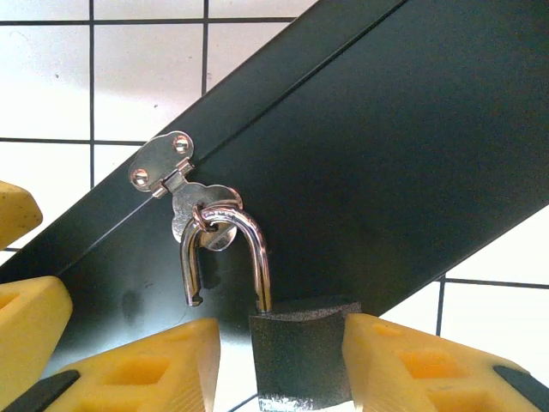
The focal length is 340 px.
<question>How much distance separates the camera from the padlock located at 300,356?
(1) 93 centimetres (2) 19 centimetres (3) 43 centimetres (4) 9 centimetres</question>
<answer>4</answer>
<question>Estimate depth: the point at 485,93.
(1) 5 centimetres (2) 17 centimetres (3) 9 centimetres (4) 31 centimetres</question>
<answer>3</answer>
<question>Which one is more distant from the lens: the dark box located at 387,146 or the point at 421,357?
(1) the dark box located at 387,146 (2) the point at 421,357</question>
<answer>1</answer>
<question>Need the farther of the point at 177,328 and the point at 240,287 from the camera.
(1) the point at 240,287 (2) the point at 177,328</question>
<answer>1</answer>
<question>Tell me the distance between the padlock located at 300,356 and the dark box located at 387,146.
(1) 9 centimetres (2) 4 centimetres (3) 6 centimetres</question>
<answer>3</answer>
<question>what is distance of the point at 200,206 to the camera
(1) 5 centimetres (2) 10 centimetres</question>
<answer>2</answer>
